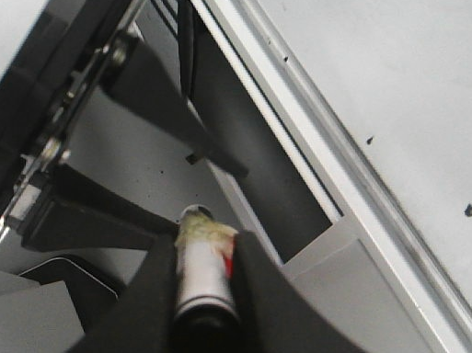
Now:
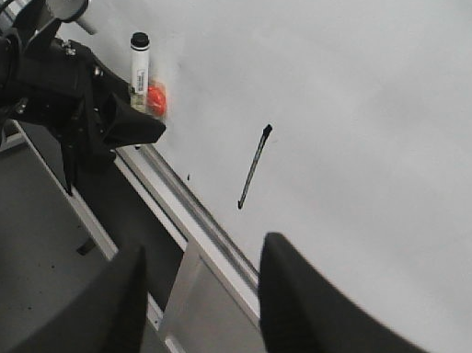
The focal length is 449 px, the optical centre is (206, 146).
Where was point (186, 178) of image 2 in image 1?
[365, 142]
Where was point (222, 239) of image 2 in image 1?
[410, 239]
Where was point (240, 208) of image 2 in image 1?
[471, 215]
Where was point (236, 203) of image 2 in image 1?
[465, 207]
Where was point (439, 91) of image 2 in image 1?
out of view
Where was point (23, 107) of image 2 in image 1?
moved
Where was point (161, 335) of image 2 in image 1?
hidden
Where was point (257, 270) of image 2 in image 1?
[466, 300]
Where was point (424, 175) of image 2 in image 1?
out of view
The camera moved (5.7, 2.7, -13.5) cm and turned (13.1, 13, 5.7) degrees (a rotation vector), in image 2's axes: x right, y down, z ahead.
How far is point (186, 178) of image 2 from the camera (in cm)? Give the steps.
In image 1: (365, 142)
Lens distortion: small
Without the rotation = (365, 142) rotated by (-13.1, -13, -5.7) degrees = (263, 234)
Shift in x = 263 − 186 = 77 px
Pixels from centre = 263 − 206 = 57 px
Depth = (focal length × move right − pixels from centre × move ahead) / shift = (449 × 5.7 − 57 × (-13.5)) / 77 = (2559.3 − (-769.5)) / 77 = 3328.8 / 77 = 43.2 cm
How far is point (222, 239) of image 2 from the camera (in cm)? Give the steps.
In image 1: (410, 239)
Lens distortion: small
Without the rotation = (410, 239) rotated by (-13.1, -13, -5.7) degrees = (319, 325)
Shift in x = 319 − 222 = 97 px
Pixels from centre = 319 − 206 = 113 px
Depth = (focal length × move right − pixels from centre × move ahead) / shift = (449 × 5.7 − 113 × (-13.5)) / 97 = (2559.3 − (-1525.5)) / 97 = 4084.8 / 97 = 42.1 cm
